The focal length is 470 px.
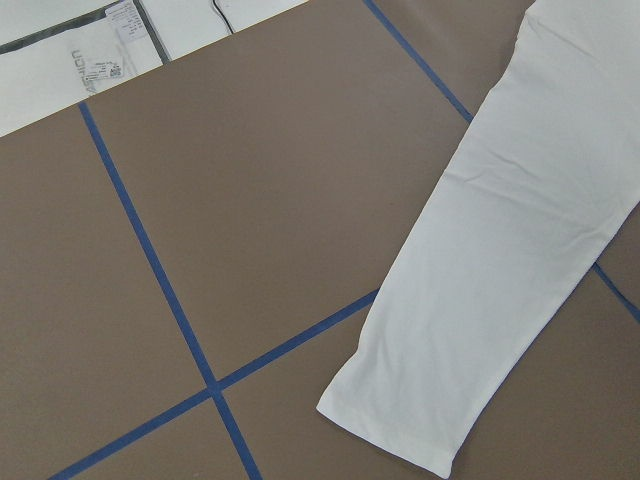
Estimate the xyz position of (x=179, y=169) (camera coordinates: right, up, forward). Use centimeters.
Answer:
(-16.4, 8.5, 54.1)

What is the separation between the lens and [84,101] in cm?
58.3

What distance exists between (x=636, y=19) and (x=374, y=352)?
1.883ft

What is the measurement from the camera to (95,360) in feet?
1.51

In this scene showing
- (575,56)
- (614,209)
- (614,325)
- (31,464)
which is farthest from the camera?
(575,56)

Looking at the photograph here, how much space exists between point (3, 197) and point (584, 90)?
70.5 centimetres

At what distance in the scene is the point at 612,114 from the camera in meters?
0.56

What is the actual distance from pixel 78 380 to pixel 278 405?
0.648ft

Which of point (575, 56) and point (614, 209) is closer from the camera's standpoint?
point (614, 209)

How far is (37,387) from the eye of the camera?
0.45 m

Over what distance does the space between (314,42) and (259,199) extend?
0.24m

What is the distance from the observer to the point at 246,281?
488 mm

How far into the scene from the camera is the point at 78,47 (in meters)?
0.76

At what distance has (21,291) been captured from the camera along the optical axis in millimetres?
488

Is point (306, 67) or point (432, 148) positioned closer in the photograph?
point (432, 148)

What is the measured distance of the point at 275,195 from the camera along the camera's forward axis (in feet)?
1.73

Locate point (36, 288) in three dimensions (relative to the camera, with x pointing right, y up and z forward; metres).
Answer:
(-0.299, -0.048, 0.489)

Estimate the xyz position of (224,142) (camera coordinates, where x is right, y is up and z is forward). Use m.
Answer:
(-0.114, 0.120, 0.555)

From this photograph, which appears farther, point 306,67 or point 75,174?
point 306,67

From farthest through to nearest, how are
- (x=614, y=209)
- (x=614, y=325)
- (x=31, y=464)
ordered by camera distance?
(x=614, y=209)
(x=614, y=325)
(x=31, y=464)

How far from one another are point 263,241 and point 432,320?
0.20 metres

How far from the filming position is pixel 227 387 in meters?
0.45

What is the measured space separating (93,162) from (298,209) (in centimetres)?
25.1
